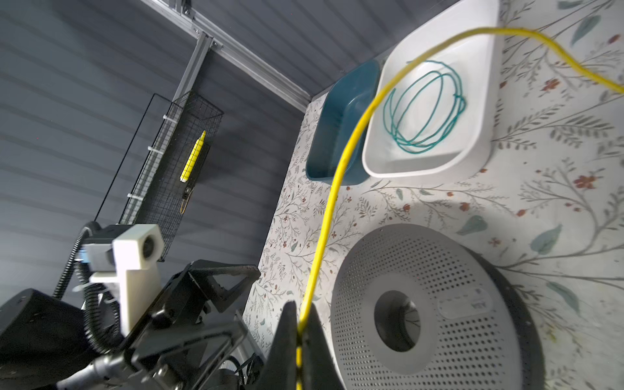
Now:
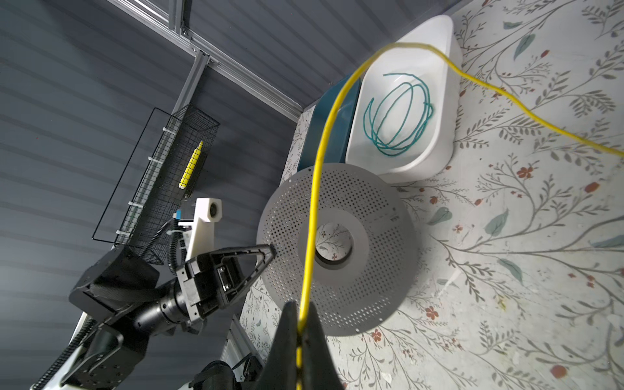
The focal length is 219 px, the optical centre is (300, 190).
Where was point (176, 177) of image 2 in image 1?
[177, 169]
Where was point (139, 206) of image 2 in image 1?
[139, 198]
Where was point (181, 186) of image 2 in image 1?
[183, 179]
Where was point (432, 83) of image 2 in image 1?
[465, 72]
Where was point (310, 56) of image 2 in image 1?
[322, 40]
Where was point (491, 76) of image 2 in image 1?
[541, 66]
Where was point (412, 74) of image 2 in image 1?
[441, 61]
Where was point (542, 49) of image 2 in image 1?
[610, 34]
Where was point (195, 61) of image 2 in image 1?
[197, 44]
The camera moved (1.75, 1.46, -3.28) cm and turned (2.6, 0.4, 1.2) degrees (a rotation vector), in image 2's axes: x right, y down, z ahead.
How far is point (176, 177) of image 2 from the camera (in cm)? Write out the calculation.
In image 1: (177, 169)
Lens distortion: small
Without the rotation = (177, 169) rotated by (-2.6, -0.4, -1.2) degrees = (175, 182)
Disparity in y = 182 - 177 = 5 px, too small to triangulate
Estimated depth: about 65.2 cm
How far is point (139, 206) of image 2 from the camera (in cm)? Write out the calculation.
In image 1: (139, 198)
Lens distortion: small
Without the rotation = (139, 198) rotated by (-2.6, -0.4, -1.2) degrees = (136, 211)
Disparity in y = 211 - 206 = 5 px, too small to triangulate
Estimated depth: about 59.2 cm
